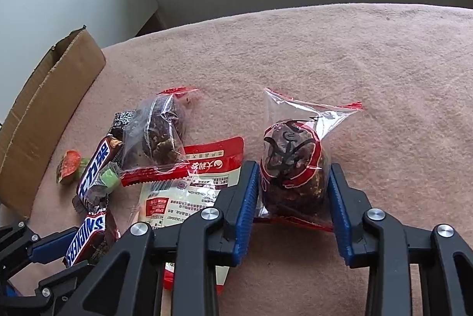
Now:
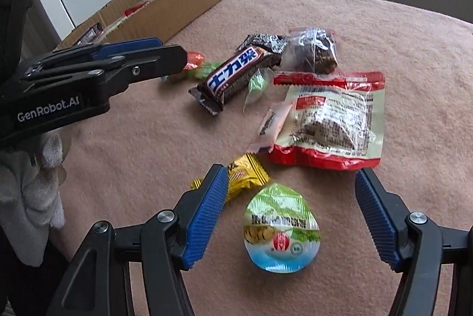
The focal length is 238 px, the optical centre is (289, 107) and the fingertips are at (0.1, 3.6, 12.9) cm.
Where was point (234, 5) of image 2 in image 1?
[112, 71]
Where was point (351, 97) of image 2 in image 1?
[201, 187]
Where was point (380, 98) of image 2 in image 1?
[234, 181]
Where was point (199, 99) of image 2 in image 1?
[78, 210]
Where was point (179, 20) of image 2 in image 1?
[64, 110]
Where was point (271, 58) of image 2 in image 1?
[120, 151]
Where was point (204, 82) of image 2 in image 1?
[77, 191]
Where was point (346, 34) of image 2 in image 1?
[207, 83]
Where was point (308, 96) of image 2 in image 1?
[154, 198]
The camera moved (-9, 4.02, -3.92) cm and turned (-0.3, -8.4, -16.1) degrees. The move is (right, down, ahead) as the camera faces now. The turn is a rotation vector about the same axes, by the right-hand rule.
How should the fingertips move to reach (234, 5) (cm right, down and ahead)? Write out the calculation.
In image 1: (112, 71)
Lens distortion: too large to triangulate
Depth ~ 30.4 cm
Right of the camera ~ -7.6 cm
Down from the camera ~ -14.2 cm
Offset = (right, down, depth) - fingertips = (-7.6, -14.2, 30.4) - (0.1, 3.6, 12.9) = (-7.7, -17.8, 17.5) cm
Between the fingers? no
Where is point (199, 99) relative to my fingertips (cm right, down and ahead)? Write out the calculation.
In image 1: (78, 210)
Lens distortion: too large to triangulate
Depth ~ 17.8 cm
Right of the camera ~ -7.1 cm
Down from the camera ~ -0.6 cm
Offset = (right, down, depth) - fingertips = (-7.1, -0.6, 17.8) - (0.1, 3.6, 12.9) = (-7.2, -4.2, 4.9) cm
Between the fingers? no
